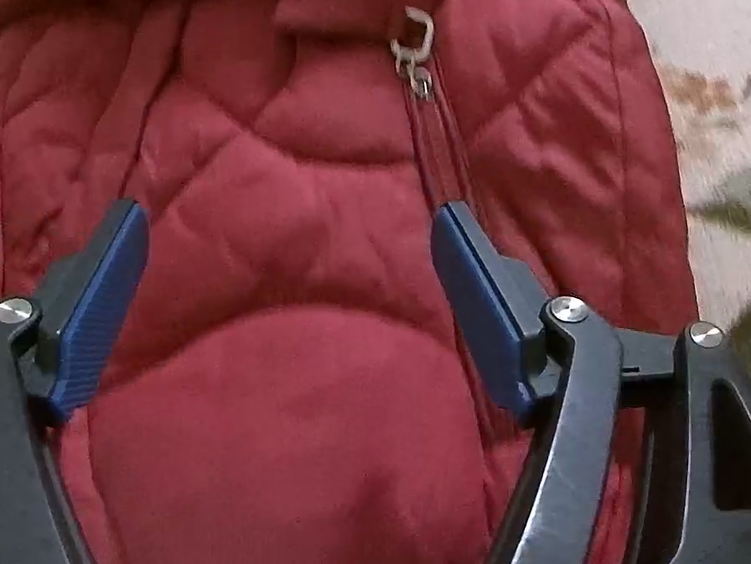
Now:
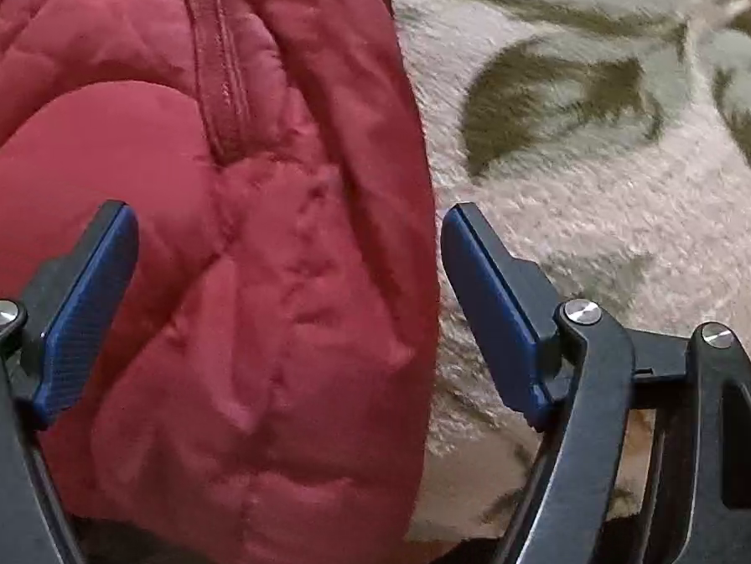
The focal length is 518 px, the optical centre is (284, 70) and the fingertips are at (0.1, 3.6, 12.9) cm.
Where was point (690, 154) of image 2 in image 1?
out of view
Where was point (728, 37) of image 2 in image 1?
out of view
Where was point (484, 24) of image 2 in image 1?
[744, 262]
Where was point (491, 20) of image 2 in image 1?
out of view
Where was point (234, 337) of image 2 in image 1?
out of view
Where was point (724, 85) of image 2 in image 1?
out of view
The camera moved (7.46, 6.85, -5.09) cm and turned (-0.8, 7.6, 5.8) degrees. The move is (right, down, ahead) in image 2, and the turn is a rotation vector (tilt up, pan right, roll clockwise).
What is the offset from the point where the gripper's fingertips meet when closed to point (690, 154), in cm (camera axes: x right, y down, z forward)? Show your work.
Match in image 1: out of view, so can't triangulate
Estimated depth: about 13.5 cm
Right of the camera: about 13.9 cm
Down from the camera: about 2.9 cm
From the fingertips = (right, down, depth) - fingertips = (13.9, 2.9, 13.5) - (0.1, 3.6, 12.9) = (13.8, -0.7, 0.6) cm
Between the fingers? no
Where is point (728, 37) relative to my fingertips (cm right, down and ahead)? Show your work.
Match in image 1: out of view, so can't triangulate
Estimated depth: about 14.9 cm
Right of the camera: about 17.7 cm
Down from the camera: about -1.3 cm
From the fingertips = (right, down, depth) - fingertips = (17.7, -1.3, 14.9) - (0.1, 3.6, 12.9) = (17.6, -4.9, 2.0) cm
Between the fingers? no
